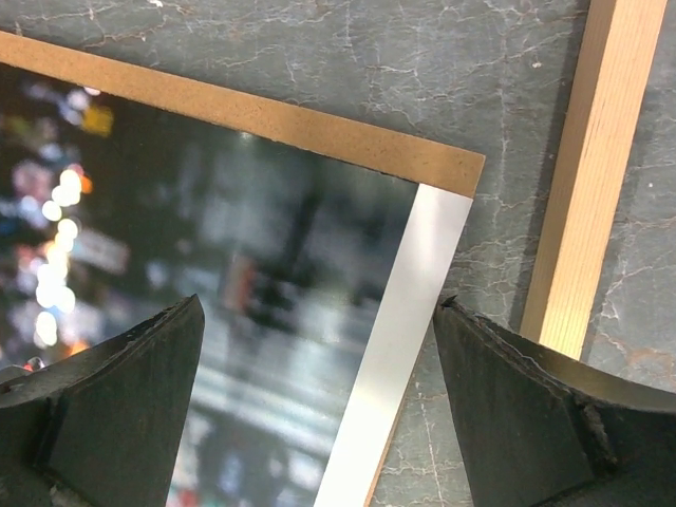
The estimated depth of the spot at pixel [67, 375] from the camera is 8 centimetres.
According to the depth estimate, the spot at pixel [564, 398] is 7 centimetres from the camera.
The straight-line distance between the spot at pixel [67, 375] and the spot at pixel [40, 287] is 13 centimetres.
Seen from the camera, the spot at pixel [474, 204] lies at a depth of 17 centimetres.
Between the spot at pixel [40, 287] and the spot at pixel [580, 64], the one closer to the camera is the spot at pixel [580, 64].
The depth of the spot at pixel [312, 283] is 18 centimetres.
